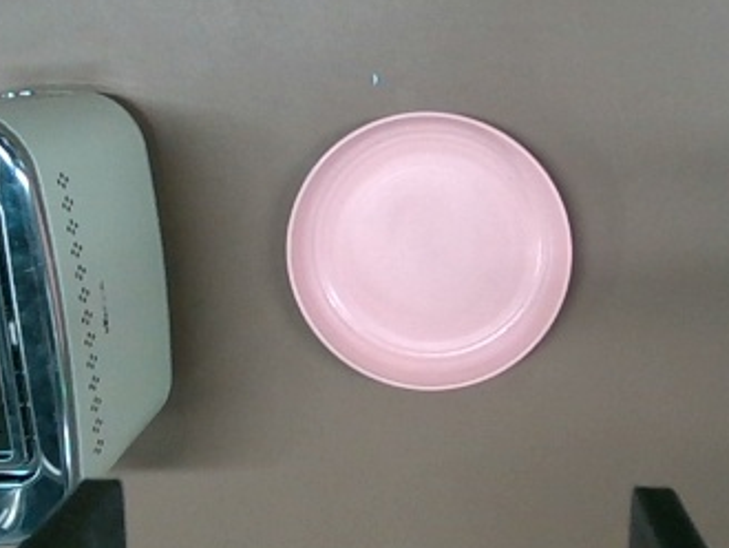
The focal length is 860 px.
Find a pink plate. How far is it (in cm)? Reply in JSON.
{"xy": [429, 224], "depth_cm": 61.5}
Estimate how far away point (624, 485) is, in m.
0.64
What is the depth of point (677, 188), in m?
0.60
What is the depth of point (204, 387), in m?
0.65
